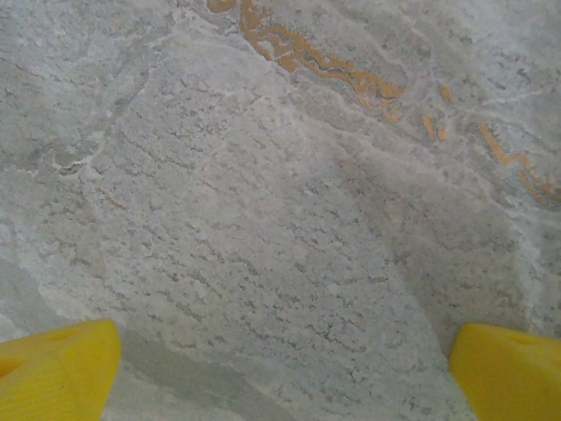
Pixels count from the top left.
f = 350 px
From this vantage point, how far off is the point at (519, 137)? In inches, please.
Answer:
It's 3.5 in away.
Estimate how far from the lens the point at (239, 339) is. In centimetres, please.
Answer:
The camera is 9.9 cm from the point at (239, 339).
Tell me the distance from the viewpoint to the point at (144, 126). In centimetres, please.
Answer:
I'd say 10.1 cm.
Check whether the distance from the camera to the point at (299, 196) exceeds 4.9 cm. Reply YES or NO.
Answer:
YES
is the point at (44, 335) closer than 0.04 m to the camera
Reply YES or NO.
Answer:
NO
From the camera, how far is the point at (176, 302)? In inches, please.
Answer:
Maybe 4.0 in.
